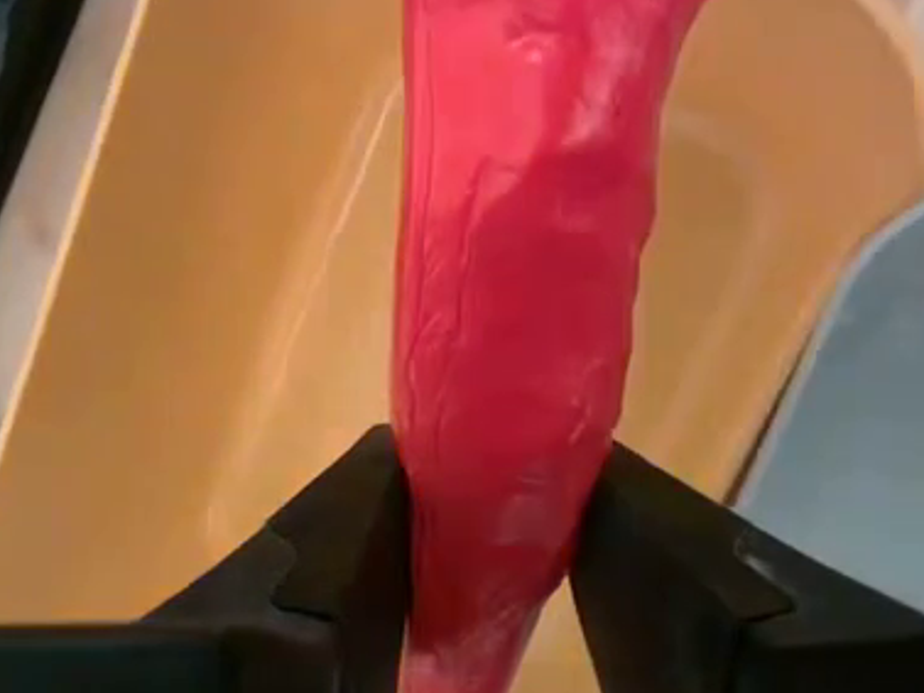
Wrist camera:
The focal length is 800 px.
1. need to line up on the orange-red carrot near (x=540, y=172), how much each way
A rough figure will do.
Right 0 cm; up 4 cm
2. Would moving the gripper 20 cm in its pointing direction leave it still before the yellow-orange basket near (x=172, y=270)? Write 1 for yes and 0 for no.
0
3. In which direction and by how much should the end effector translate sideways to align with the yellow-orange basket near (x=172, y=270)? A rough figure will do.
Left 7 cm
